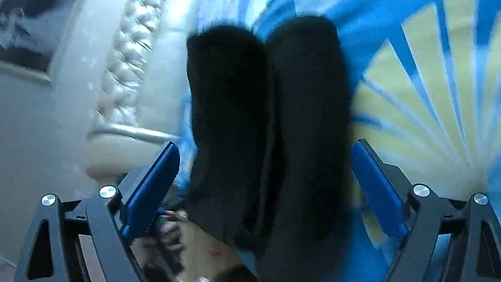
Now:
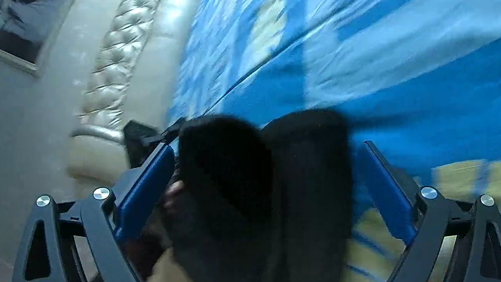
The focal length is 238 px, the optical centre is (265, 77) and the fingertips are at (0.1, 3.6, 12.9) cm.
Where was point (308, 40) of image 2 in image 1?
out of view
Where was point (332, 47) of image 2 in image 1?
out of view
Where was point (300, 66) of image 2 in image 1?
[292, 2]
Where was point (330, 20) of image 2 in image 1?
out of view
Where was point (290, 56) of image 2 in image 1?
out of view
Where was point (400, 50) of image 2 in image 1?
out of view
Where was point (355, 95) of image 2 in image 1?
[334, 1]
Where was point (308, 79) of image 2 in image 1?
[298, 7]
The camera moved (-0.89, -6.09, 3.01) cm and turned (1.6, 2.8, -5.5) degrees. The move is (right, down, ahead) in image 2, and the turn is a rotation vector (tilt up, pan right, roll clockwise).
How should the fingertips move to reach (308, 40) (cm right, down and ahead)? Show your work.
Match in image 1: out of view, so can't triangulate
Depth ≈ 21.3 cm
Right of the camera ≈ 3.9 cm
Down from the camera ≈ -3.5 cm
Offset = (right, down, depth) - fingertips = (3.9, -3.5, 21.3) - (0.1, 3.6, 12.9) = (3.8, -7.1, 8.4) cm
Between the fingers? no
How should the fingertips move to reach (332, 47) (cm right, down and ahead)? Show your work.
Match in image 1: out of view, so can't triangulate
Depth ≈ 18.0 cm
Right of the camera ≈ 5.2 cm
Down from the camera ≈ -2.4 cm
Offset = (right, down, depth) - fingertips = (5.2, -2.4, 18.0) - (0.1, 3.6, 12.9) = (5.1, -6.0, 5.1) cm
Between the fingers? no
